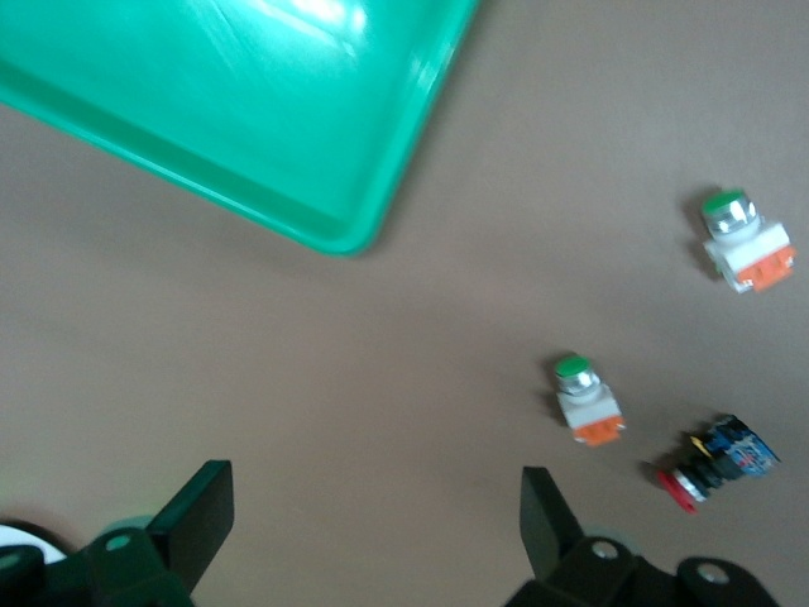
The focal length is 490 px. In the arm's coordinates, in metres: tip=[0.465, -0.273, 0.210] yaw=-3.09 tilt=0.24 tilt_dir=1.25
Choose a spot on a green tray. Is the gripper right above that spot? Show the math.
Green tray: pixel (282, 108)
Where the gripper would land: (419, 303)
Offset right in the picture ~ -0.090 m
Offset up in the picture ~ 0.140 m
Picture right, in the arm's axes = (cos(yaw), sin(yaw)) = (cos(-3.09), sin(-3.09)) = (-0.999, -0.052)
Picture up, in the arm's axes = (-sin(yaw), cos(yaw)) = (0.052, -0.999)
Move = offset right * picture right + offset up * picture up = -0.090 * (-0.999, -0.052) + 0.140 * (0.052, -0.999) = (0.097, -0.135) m
Goal = tip + move = (0.465, -0.273) + (0.097, -0.135) = (0.562, -0.408) m
Distance to move = sqrt(0.097**2 + (-0.135)**2) = 0.166 m
Lined up (within 0.02 m)? 0.166 >= 0.02, so no
